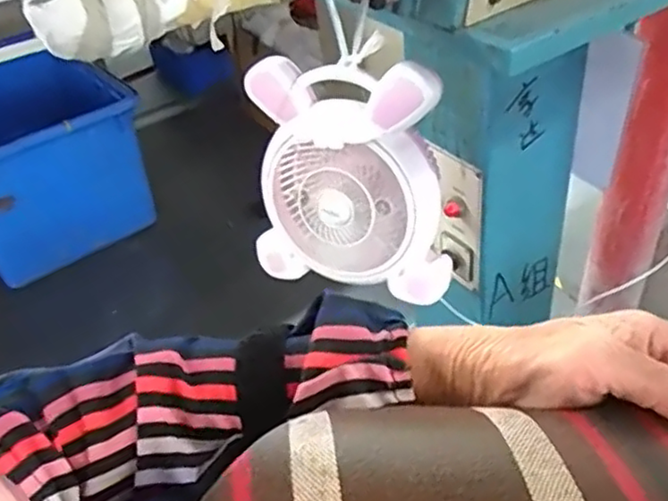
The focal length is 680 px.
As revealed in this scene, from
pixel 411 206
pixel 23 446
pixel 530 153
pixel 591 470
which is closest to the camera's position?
pixel 591 470

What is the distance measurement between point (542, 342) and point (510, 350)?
1.4cm

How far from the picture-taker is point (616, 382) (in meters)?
0.246

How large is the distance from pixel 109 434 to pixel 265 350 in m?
0.074

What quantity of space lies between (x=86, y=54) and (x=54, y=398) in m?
0.363

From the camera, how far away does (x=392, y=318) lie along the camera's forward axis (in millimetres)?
300

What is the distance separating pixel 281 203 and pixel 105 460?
587mm

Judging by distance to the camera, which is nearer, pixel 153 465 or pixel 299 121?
pixel 153 465

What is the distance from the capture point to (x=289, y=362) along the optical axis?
0.298 m

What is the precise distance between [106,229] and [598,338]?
1932 millimetres

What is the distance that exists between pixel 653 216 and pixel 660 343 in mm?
1028

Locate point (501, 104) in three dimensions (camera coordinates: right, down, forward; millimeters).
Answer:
(201, -176, 810)

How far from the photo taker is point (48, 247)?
6.445 feet

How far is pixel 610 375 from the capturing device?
246 millimetres

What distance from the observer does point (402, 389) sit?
28.0 centimetres

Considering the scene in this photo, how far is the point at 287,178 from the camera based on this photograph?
838 millimetres

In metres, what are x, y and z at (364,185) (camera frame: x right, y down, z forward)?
(0.035, -0.074, 0.773)

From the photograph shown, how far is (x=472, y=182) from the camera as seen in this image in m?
0.921

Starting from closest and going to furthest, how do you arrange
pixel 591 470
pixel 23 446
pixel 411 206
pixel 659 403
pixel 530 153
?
pixel 591 470
pixel 659 403
pixel 23 446
pixel 411 206
pixel 530 153

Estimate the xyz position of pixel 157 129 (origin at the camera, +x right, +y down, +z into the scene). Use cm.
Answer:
(-63.8, -43.8, 246.5)

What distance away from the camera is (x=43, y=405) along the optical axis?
293 mm

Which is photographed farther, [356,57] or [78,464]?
[356,57]
